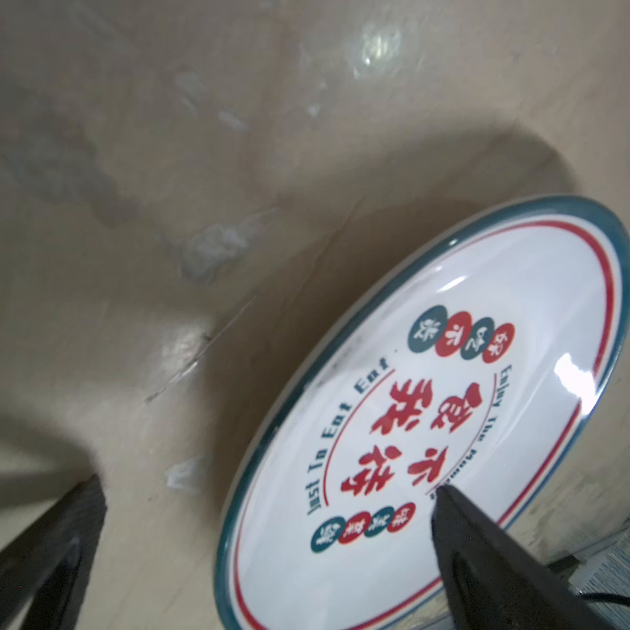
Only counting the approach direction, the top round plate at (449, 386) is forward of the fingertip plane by 2.2 in.
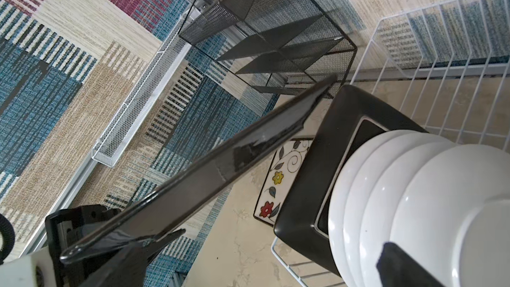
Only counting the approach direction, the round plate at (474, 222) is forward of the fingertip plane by 2.9 in.
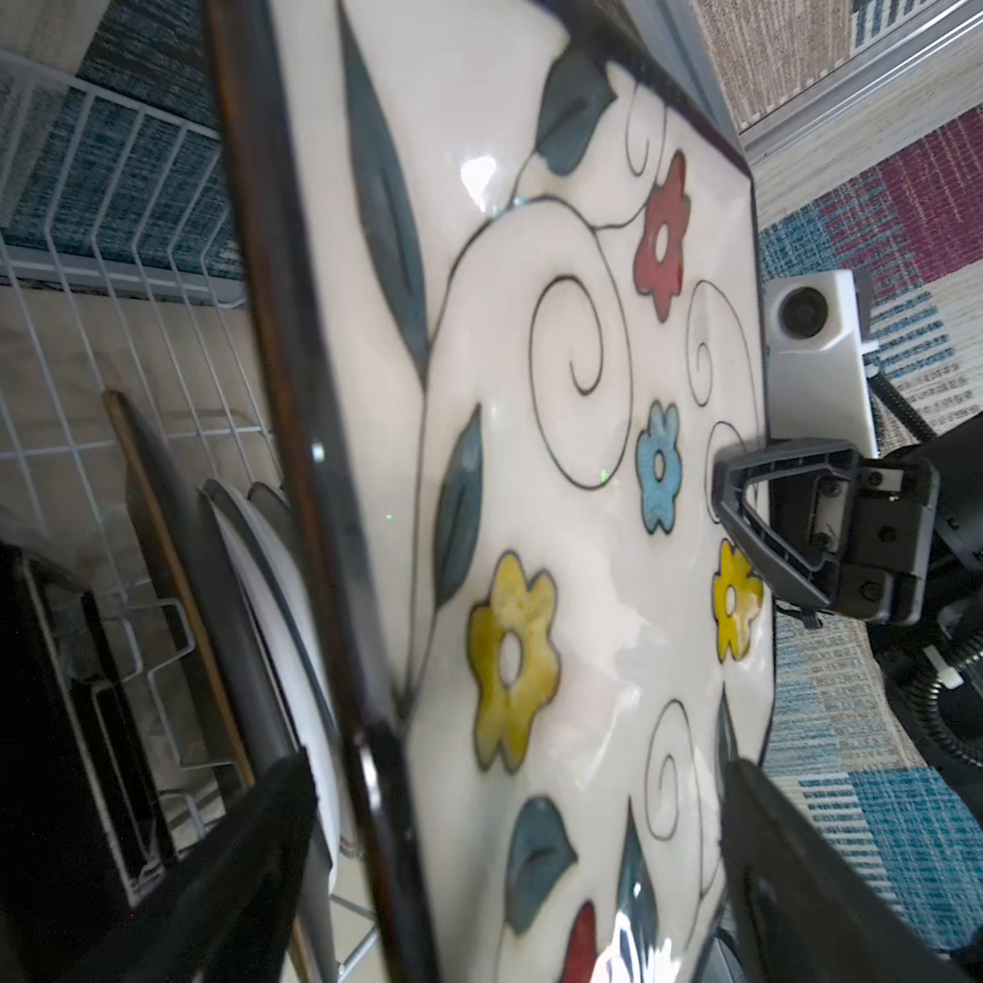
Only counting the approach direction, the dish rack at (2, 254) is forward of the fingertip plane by 12.0 in.
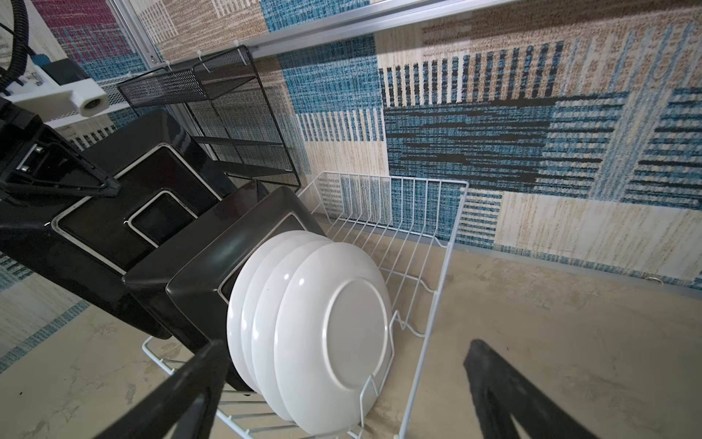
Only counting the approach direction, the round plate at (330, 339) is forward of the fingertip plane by 4.5 in.
